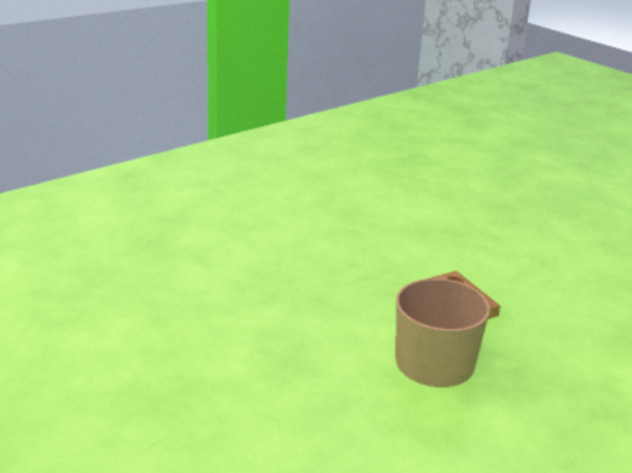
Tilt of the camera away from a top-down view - 61°
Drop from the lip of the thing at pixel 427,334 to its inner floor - 57 millimeters
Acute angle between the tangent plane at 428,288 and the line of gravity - 5°
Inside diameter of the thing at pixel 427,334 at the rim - 73 millimeters
